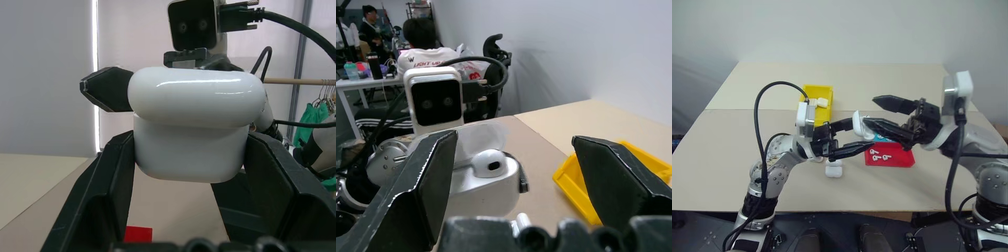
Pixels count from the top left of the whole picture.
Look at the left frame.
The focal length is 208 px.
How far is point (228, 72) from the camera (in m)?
0.08
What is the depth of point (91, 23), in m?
0.92
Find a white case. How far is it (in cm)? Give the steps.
Position in the image: (194, 129)
Endpoints: (133, 122), (248, 128)
Size in the image = sqrt((248 - 133)^2 + (128 - 122)^2) = 115 px
Real size: about 4.9 cm
Depth = focal length * real size / size in the image = 208 * 4.9 / 115 = 8.9 cm
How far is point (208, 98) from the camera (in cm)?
7.4
